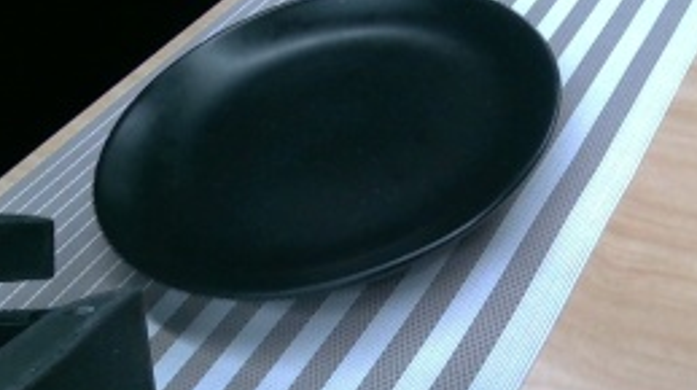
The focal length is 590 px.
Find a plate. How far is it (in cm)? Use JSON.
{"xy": [337, 133], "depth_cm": 28.3}
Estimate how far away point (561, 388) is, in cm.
18.8
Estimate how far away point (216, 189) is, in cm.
27.6
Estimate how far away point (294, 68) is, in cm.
32.0
